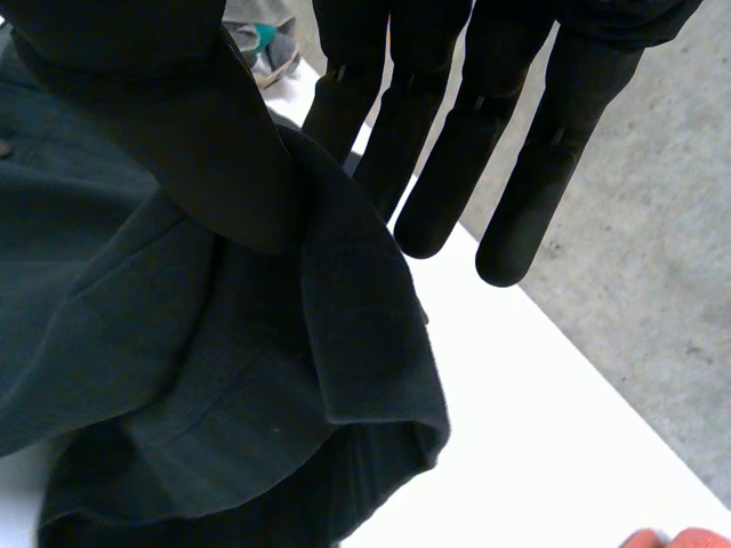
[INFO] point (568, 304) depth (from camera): 62.7 cm.
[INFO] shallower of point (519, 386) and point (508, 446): Point (508, 446).
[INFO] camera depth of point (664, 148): 53.0 cm.
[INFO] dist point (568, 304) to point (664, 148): 22.6 cm.
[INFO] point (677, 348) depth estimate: 55.8 cm.
